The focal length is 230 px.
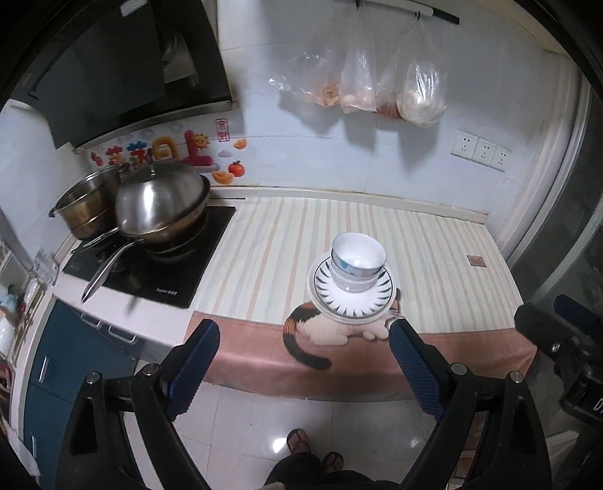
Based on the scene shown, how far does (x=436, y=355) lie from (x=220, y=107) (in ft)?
2.21

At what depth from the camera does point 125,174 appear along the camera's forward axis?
0.71m

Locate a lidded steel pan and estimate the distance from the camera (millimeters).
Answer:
[162,207], 492 millimeters

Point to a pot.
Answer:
(85, 211)

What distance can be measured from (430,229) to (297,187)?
0.49 metres

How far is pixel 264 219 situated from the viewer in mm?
733

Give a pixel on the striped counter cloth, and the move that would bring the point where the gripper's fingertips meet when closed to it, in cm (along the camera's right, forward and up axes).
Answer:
[271,256], offset (-8.2, 49.7, 3.3)

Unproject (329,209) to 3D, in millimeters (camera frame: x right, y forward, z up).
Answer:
(94, 770, 157)

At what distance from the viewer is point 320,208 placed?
0.77 metres

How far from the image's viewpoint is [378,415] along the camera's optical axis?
37.39 inches

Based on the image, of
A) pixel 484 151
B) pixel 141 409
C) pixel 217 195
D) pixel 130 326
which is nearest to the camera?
pixel 141 409

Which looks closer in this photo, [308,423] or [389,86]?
[389,86]

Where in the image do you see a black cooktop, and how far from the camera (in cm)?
[150,276], 56.9 cm

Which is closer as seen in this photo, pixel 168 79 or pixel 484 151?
pixel 168 79

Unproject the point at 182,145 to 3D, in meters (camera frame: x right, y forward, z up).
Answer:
(-0.426, 0.687, 0.394)

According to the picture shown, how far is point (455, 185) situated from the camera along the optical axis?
26.62 inches

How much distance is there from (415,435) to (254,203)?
54.18 inches

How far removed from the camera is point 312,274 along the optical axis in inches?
20.97

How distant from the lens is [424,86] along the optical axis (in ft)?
1.20

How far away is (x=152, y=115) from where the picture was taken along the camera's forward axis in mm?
507

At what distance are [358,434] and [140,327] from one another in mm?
1082
